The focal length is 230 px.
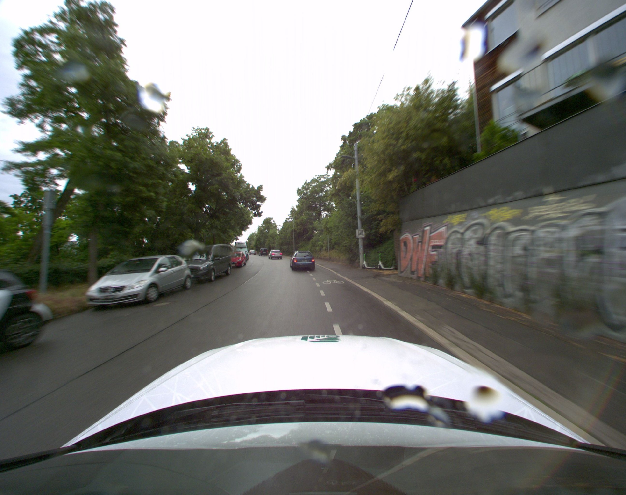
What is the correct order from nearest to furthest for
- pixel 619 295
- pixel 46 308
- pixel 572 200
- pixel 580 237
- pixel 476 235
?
pixel 619 295, pixel 580 237, pixel 572 200, pixel 46 308, pixel 476 235

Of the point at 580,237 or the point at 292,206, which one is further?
the point at 292,206

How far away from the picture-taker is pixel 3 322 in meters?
3.96

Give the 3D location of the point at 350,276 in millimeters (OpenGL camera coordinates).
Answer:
(1740, -1579, -12470)

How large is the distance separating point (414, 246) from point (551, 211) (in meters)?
5.53

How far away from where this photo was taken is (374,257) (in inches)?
607

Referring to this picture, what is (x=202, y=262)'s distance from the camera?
1269 cm

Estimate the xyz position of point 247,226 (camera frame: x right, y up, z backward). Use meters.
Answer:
(-7.99, 2.18, -26.95)

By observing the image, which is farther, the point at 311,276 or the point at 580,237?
the point at 311,276

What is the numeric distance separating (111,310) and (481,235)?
10578 millimetres

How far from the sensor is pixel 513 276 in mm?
5044

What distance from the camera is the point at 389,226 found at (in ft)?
38.4

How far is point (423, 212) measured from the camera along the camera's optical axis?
917cm

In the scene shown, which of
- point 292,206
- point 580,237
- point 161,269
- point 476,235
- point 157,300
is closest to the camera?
point 580,237

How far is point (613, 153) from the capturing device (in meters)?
3.45

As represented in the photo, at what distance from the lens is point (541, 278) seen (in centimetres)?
439

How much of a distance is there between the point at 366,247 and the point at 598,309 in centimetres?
1573

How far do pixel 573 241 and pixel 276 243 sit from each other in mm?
58187

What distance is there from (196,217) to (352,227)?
1197cm

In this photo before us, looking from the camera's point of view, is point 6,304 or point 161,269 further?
point 161,269

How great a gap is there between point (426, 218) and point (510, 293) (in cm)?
443

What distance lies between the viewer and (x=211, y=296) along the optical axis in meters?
8.19

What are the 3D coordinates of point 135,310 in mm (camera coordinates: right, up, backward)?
(-5284, -1859, -6814)
